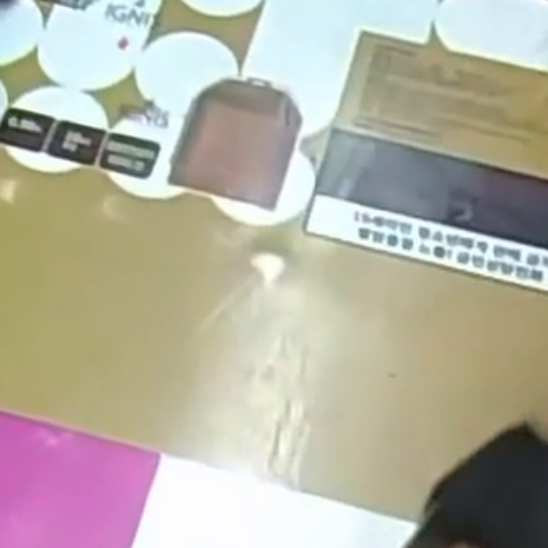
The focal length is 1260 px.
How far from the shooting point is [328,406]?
0.30 meters

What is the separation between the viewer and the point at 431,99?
0.34m

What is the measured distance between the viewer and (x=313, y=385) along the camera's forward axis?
30.1 cm

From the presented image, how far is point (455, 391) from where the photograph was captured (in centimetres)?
29.7

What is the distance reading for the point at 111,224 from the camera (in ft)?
1.04

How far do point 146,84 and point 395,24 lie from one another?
73 mm

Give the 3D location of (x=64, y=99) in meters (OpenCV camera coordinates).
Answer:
(-0.056, -0.047, 0.338)

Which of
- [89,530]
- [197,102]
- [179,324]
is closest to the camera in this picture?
[89,530]

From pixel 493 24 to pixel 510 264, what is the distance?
79mm

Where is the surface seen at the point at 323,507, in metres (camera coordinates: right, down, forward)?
(0.011, 0.053, 0.284)

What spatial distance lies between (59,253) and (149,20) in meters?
0.08

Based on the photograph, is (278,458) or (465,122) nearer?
(278,458)

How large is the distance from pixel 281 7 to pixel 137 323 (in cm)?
10.8

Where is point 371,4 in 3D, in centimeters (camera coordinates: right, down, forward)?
(2.8, -7.6, 36.1)

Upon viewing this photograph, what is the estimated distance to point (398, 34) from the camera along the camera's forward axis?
1.166 feet

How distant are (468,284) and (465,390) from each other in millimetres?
31

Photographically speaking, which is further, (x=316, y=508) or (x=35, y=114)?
(x=35, y=114)

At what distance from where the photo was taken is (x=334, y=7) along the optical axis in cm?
35.8

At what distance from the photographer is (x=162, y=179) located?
12.84 inches

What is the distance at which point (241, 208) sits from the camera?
323 millimetres

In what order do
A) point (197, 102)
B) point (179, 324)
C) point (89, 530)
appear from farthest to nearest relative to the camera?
point (197, 102) > point (179, 324) > point (89, 530)

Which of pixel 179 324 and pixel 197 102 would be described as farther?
pixel 197 102
